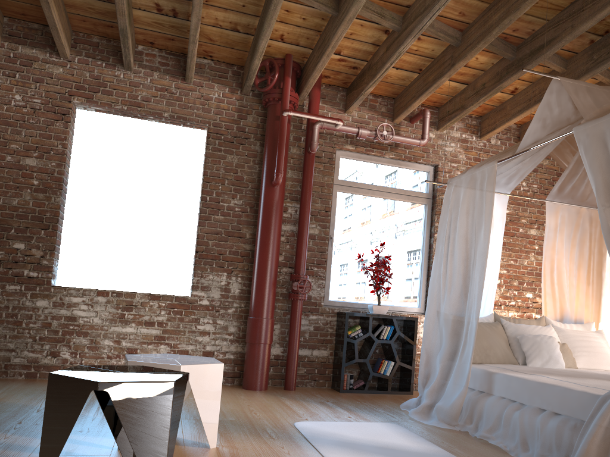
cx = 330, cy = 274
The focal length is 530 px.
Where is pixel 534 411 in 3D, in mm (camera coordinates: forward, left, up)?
(3438, -1335, -901)

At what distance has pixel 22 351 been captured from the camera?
489cm

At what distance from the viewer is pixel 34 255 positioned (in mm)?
4952

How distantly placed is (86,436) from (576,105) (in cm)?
375

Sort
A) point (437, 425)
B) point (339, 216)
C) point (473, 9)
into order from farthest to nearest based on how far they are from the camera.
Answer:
point (339, 216), point (473, 9), point (437, 425)

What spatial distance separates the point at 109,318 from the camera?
5.12m

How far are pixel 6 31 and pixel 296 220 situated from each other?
3281 mm

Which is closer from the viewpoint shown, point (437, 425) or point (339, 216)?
point (437, 425)

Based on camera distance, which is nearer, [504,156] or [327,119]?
[504,156]

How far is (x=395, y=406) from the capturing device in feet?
16.2

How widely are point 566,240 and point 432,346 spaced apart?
1823 mm

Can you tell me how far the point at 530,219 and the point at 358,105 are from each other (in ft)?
8.77

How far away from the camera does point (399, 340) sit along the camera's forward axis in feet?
19.6

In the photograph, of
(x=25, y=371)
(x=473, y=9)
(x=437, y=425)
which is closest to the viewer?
(x=437, y=425)

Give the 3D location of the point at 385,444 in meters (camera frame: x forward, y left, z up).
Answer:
(3.40, -0.36, -1.10)

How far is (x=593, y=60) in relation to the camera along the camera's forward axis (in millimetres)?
4781

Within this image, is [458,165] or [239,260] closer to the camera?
[239,260]

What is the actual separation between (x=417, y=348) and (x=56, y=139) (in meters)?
4.38

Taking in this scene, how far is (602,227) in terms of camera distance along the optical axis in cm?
307

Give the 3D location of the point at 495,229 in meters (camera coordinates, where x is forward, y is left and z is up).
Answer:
(5.00, -1.57, 0.42)

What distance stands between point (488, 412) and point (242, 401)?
2056 mm

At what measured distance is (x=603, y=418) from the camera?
110 inches

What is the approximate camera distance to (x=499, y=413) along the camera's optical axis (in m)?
3.71
